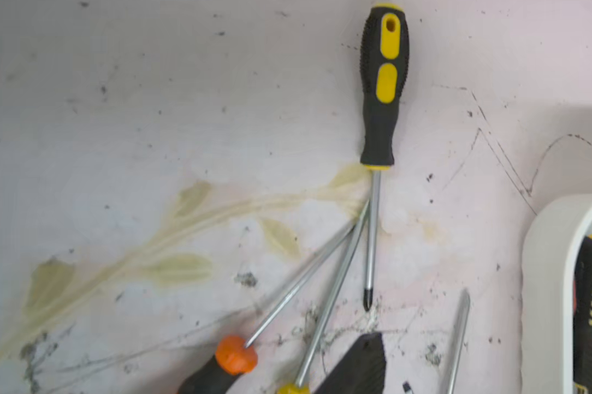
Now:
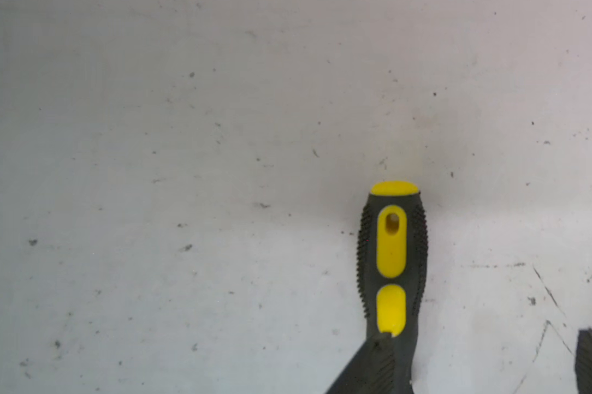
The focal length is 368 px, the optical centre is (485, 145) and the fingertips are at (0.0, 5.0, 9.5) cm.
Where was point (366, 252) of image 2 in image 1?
[372, 40]
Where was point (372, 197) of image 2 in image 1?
[375, 9]
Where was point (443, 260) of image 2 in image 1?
[413, 77]
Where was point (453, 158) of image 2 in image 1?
[422, 10]
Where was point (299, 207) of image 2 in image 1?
[311, 21]
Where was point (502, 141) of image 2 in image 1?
[455, 5]
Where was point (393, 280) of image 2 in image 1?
[390, 61]
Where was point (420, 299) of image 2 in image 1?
[403, 86]
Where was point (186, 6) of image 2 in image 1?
out of view
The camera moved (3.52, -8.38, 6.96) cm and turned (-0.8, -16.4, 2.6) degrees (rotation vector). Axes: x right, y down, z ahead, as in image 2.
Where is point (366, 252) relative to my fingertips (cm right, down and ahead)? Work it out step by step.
Same point in image 1: (372, 40)
Lens distortion: small, but non-square pixels can throw off triangulation
Depth by eye ≈ 12.2 cm
Right of the camera ≈ -3.9 cm
Down from the camera ≈ 3.3 cm
Offset = (right, down, depth) − fingertips = (-3.9, 3.3, 12.2) − (0.0, 5.0, 9.5) = (-3.9, -1.7, 2.7) cm
Between the fingers? no
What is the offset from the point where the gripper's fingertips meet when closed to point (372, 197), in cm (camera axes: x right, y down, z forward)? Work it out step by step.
Same point in image 1: (375, 9)
Lens distortion: small, but non-square pixels can throw off triangulation
Depth by eye ≈ 12.7 cm
Right of the camera = (x − centre x) × depth / focal length = (372 − 485) × 12.7 / 368 = -3.9 cm
Down from the camera = (y − centre y) × depth / focal length = (197 − 145) × 12.7 / 368 = 1.8 cm
Offset = (right, down, depth) − fingertips = (-3.9, 1.8, 12.7) − (0.0, 5.0, 9.5) = (-3.9, -3.2, 3.2) cm
Between the fingers? no
